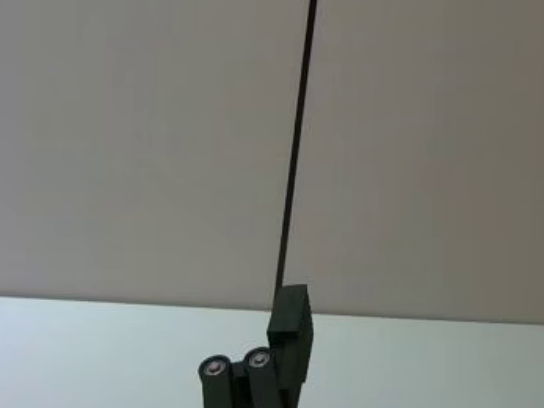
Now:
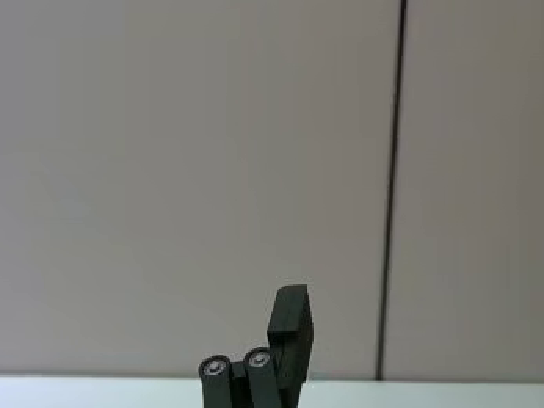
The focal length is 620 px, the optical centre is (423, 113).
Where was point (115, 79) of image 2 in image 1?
out of view
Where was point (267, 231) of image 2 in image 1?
[178, 150]
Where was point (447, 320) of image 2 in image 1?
[361, 253]
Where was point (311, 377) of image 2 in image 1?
[218, 306]
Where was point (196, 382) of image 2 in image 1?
[95, 306]
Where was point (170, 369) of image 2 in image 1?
[66, 293]
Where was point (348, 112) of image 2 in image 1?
[271, 29]
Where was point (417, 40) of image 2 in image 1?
out of view
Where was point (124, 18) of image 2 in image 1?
out of view
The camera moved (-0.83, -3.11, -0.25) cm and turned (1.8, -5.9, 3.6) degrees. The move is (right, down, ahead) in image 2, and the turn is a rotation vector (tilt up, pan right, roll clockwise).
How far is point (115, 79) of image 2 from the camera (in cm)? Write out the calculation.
In image 1: out of view, so can't triangulate
Depth by eye ≈ 34.0 cm
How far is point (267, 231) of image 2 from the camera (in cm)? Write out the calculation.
In image 1: (178, 150)
Lens distortion: small
Corrected for the turn = (178, 150) rotated by (-1.8, 5.9, -3.6) degrees = (252, 181)
Shift in y = 181 − 231 = -50 px
Pixels from centre = 181 − 113 = 68 px
Depth = (focal length × move down − pixels from centre × move ahead) ÷ shift = (620 × (-3.11) − 68 × (-0.25)) ÷ (-50) = (-1928.2 − (-17)) ÷ (-50) = -1911.2 ÷ (-50) = 38.2 cm
